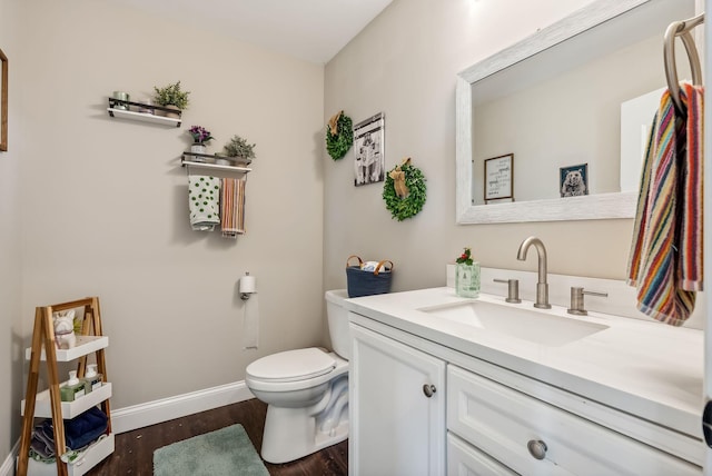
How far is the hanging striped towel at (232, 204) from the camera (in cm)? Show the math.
Opposite edges: (233, 178), (232, 236)
Real size ≈ 37.3 cm
Apparent size = √((233 - 232)² + (236 - 178)²) = 58 px
Focal length ≈ 330 px
Depth = focal length · real size / apparent size = 330 · 37.3 / 58 = 212.2 cm
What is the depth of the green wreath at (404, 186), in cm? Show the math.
Opposite edges: (405, 160), (405, 220)
Real size ≈ 30.8 cm
Apparent size = 220 - 160 = 60 px
Depth = focal length · real size / apparent size = 330 · 30.8 / 60 = 169.4 cm
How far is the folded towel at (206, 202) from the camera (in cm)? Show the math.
Opposite edges: (204, 175), (204, 230)
Real size ≈ 33.4 cm
Apparent size = 230 - 175 = 55 px
Depth = focal length · real size / apparent size = 330 · 33.4 / 55 = 200.4 cm
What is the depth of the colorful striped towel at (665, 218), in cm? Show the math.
Opposite edges: (667, 89), (664, 322)
Real size ≈ 34.9 cm
Apparent size = √((667 - 664)² + (322 - 89)²) = 233 px
Depth = focal length · real size / apparent size = 330 · 34.9 / 233 = 49.4 cm
